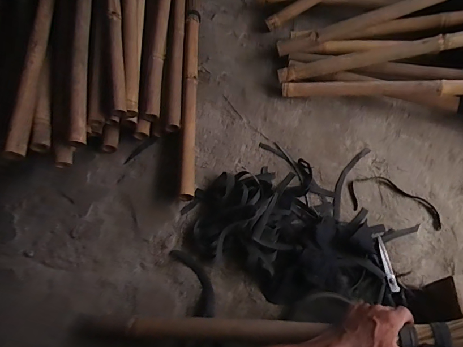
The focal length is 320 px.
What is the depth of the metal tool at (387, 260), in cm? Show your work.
Edge pixels: (375, 235), (396, 292)
Real size parallel to the image plane ≈ 13.0 cm
Apparent size = √((396 - 375)² + (292 - 235)²) = 61 px
Depth = focal length × real size / apparent size = 320 × 13.0 / 61 = 68.2 cm
